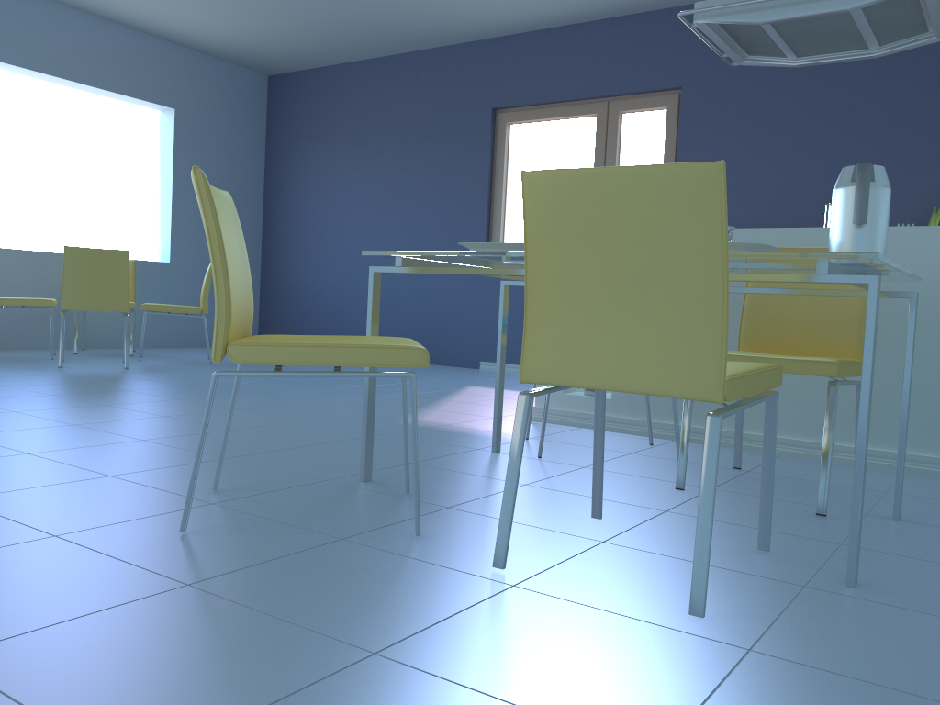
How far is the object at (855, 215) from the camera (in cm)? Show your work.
Endpoints: (859, 163), (859, 252)
Real span ≈ 19.5 cm
Span in the image = 252 - 163 = 89 px
Focal length ≈ 810 px
Distance = focal length * real span / span in the image = 810 * 19.5 / 89 = 177.5 cm
